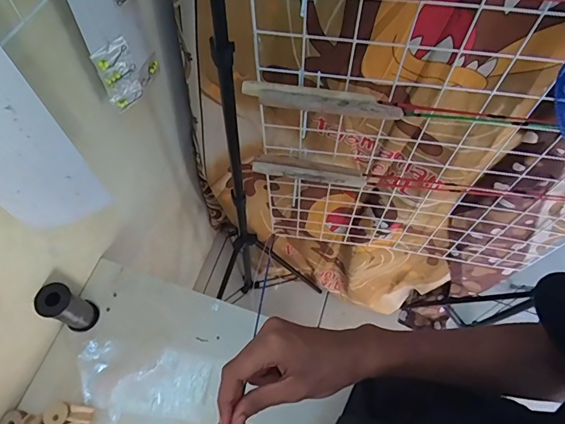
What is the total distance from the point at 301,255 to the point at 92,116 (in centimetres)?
84.7

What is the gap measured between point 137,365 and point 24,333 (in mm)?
171

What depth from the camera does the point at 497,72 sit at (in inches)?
21.36

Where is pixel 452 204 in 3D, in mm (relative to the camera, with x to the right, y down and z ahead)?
(321, -14, 798)

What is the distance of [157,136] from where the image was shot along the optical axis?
81.8cm

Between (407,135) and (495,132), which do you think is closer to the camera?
(495,132)

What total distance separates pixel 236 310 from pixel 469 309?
3.062 ft

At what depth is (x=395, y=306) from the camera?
140.9 cm

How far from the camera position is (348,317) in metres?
1.40

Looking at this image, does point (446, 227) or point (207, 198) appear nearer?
point (446, 227)

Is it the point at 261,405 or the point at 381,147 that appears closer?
the point at 261,405

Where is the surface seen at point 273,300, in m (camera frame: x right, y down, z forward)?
(-0.032, 0.298, 1.439)

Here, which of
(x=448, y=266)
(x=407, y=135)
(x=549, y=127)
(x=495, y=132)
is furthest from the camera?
(x=448, y=266)

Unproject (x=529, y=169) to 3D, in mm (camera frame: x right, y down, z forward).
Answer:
(383, -67, 658)

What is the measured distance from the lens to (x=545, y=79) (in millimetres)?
512

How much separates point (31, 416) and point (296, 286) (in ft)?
2.94

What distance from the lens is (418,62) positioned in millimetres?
591

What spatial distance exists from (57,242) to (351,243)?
65.4 centimetres

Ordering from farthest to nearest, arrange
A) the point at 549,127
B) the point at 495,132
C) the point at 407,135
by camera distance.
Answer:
the point at 407,135 → the point at 495,132 → the point at 549,127

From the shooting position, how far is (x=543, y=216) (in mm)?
773

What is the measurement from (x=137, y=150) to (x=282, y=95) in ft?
1.17

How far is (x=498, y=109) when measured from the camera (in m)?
0.58

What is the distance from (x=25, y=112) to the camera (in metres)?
0.37
